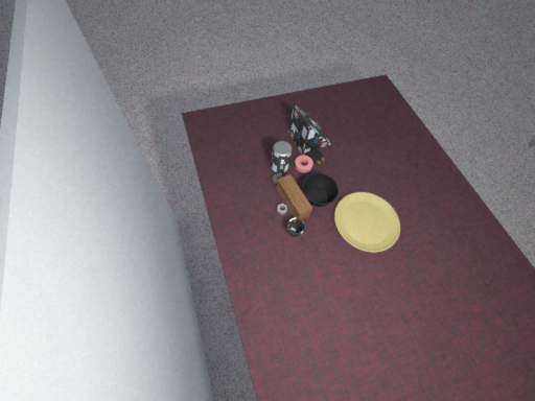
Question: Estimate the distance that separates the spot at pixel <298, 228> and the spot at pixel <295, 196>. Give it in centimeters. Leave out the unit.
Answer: 11

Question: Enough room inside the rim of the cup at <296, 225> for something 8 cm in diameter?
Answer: Nope

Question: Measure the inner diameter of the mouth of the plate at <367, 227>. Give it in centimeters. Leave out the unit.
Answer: 22

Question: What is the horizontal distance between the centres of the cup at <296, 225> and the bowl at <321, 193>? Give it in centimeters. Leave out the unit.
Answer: 16

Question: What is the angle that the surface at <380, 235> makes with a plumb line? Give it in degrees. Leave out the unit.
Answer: 89

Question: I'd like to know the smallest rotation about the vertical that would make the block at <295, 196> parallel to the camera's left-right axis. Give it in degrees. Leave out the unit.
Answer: 62

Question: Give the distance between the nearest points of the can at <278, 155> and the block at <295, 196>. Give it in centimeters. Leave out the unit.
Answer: 4

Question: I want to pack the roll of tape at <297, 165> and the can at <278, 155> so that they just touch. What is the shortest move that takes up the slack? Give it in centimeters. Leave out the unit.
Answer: 3

